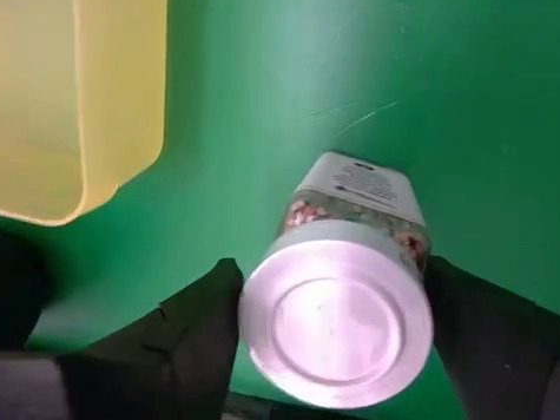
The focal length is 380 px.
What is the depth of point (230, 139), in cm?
19.5
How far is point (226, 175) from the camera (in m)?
0.202
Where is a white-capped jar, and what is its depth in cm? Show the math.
Location: (337, 330)
Edge pixels: (272, 244), (432, 331)
Span in the image = √((432 - 272)² + (331 - 244)²) = 182 px
Physical span ≈ 4.3 cm
Distance from the camera = focal length × physical span / span in the image = 380 × 4.3 / 182 = 9.0 cm
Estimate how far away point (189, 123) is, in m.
0.196
